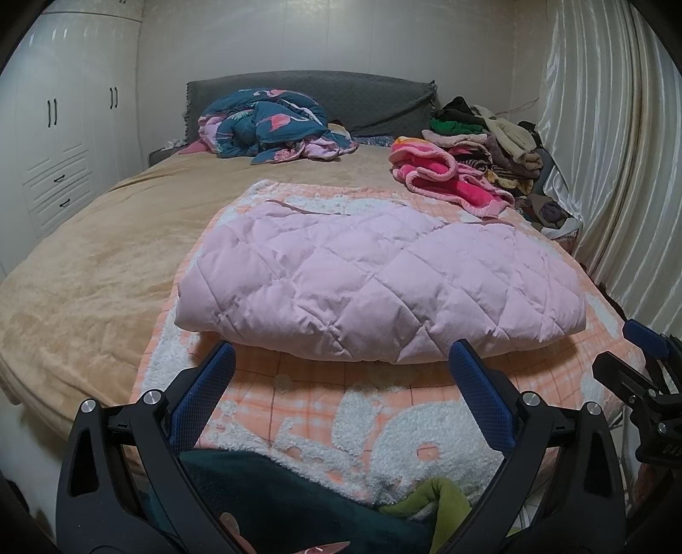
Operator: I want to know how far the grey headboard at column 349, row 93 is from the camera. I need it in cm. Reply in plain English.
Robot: The estimated depth of the grey headboard at column 349, row 93 from the camera is 180.1 centimetres.
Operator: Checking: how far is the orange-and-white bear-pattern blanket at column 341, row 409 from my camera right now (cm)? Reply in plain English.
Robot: The camera sees the orange-and-white bear-pattern blanket at column 341, row 409 at a depth of 25.5 centimetres.
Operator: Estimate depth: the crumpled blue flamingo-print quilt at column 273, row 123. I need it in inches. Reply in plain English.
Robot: From the lens, the crumpled blue flamingo-print quilt at column 273, row 123 is about 45.8 inches away.
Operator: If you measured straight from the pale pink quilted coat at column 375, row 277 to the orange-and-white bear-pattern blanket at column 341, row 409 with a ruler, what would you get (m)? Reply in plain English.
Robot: The pale pink quilted coat at column 375, row 277 and the orange-and-white bear-pattern blanket at column 341, row 409 are 0.148 metres apart.
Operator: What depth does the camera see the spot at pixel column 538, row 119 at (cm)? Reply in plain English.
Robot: The spot at pixel column 538, row 119 sits 142.8 centimetres from the camera.
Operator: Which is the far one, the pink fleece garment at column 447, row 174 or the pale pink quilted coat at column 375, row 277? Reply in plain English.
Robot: As for the pink fleece garment at column 447, row 174 and the pale pink quilted coat at column 375, row 277, the farther away is the pink fleece garment.
